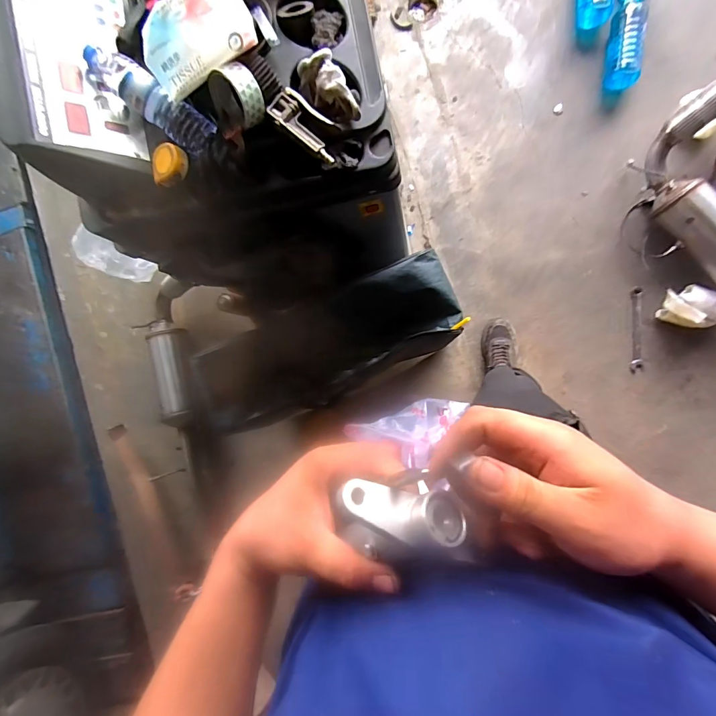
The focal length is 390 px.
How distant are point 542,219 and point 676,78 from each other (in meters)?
0.747

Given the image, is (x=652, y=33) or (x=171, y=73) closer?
(x=171, y=73)

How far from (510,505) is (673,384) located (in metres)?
1.299

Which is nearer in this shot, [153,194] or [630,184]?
[153,194]

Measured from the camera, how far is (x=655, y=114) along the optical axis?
1419mm

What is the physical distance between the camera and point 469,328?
4.320 ft

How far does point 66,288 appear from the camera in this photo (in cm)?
154.8

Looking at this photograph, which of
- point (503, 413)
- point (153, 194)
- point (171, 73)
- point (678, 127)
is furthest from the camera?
point (678, 127)

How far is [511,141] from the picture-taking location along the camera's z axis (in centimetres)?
131.1

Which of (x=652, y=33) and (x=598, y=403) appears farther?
(x=652, y=33)

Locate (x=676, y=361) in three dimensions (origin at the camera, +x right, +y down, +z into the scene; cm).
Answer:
(95.9, 0.9, 119.0)

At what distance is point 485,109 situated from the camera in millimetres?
1356

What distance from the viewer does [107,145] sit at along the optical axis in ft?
2.044

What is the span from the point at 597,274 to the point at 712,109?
50.5 centimetres

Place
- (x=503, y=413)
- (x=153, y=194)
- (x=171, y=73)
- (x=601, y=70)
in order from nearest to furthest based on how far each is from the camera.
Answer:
(x=503, y=413) < (x=171, y=73) < (x=153, y=194) < (x=601, y=70)

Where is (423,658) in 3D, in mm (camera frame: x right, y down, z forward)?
(38, 176, 231)

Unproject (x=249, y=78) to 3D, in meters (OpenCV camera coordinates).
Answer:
(-0.158, -0.409, 0.576)

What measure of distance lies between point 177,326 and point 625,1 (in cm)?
184.5

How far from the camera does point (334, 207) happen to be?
2.691ft

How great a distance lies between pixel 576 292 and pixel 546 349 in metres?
0.200

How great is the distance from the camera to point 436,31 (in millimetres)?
1392

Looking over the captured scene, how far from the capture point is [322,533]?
27.6 centimetres

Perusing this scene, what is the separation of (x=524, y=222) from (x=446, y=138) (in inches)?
16.38
